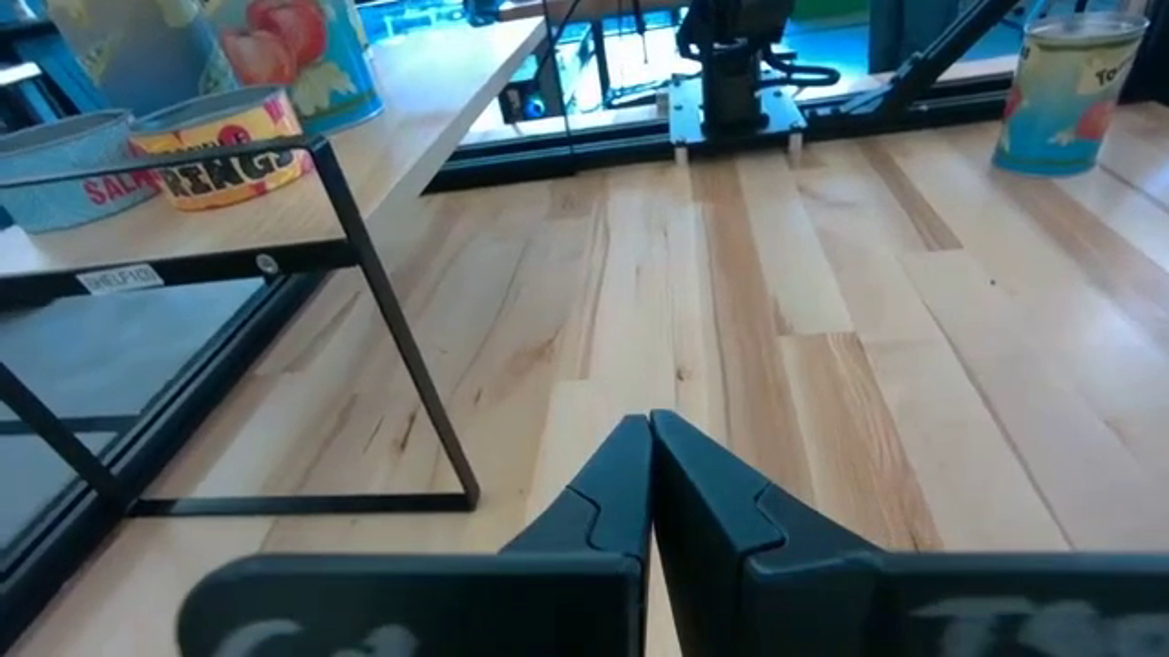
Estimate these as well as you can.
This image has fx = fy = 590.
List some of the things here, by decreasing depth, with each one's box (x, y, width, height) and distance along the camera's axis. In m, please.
1. blue salmon tin can: [994, 13, 155, 162], 0.398 m
2. blue fruit tin can: [47, 0, 190, 115], 0.298 m
3. blue fruit tin can: [206, 0, 178, 133], 0.285 m
4. blue salmon tin can: [0, 111, 159, 123], 0.248 m
5. yellow kipper tin can: [132, 86, 180, 126], 0.236 m

